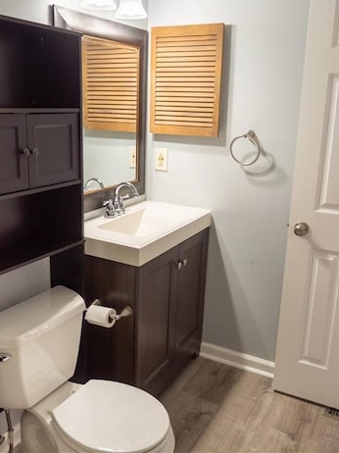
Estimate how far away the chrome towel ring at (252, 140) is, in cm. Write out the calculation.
Edge pixels: (237, 135), (252, 165)
Actual size ≈ 16.8 cm
Size in pixels = sqrt((252 - 237)^2 + (165 - 135)^2) = 34 px
Focal length ≈ 440 px
Depth = focal length * actual size / size in pixels = 440 * 16.8 / 34 = 217.4 cm
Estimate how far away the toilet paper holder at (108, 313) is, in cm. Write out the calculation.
Edge pixels: (86, 308), (130, 316)
Actual size ≈ 19.4 cm
Size in pixels = sqrt((130 - 86)^2 + (316 - 308)^2) = 45 px
Depth = focal length * actual size / size in pixels = 440 * 19.4 / 45 = 189.7 cm
